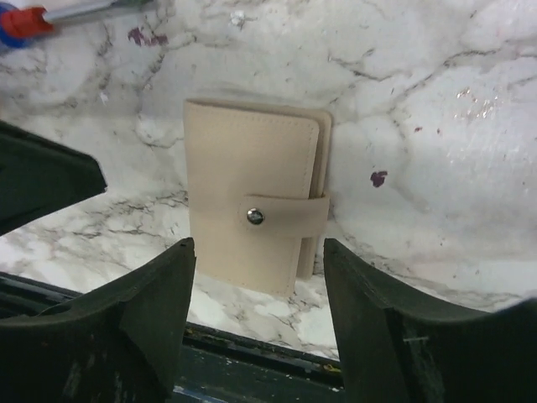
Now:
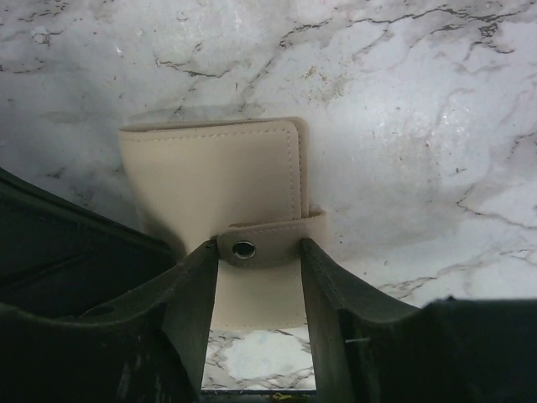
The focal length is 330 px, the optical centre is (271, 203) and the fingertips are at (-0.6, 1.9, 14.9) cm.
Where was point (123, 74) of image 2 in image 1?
[296, 62]
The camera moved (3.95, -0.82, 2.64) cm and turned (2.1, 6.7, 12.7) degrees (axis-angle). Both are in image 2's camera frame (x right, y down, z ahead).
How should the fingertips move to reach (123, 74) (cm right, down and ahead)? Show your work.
Match in image 1: (296, 62)
Lens distortion: small
With the camera's turn undone = (296, 62) rotated by (-2.1, -6.7, -12.7) degrees = (228, 78)
Shift in x = 228 - 123 = 105 px
Pixels from centre = 228 - 271 = -43 px
Depth = (focal length * move right - pixels from centre * move ahead) / shift = (330 * 3.95 - (-43) * 2.64) / 105 = (1303.5 - (-113.52)) / 105 = 1417.02 / 105 = 13.5 cm
Right of the camera = (x - centre x) * depth / focal length = (123 - 271) * 13.5 / 330 = -6.1 cm
Down from the camera = (y - centre y) * depth / focal length = (74 - 203) * 13.5 / 330 = -5.3 cm
Offset = (right, down, depth) - fingertips = (-6.1, -5.3, 13.5) - (-0.6, 1.9, 14.9) = (-5.5, -7.2, -1.4) cm
Between the fingers? no
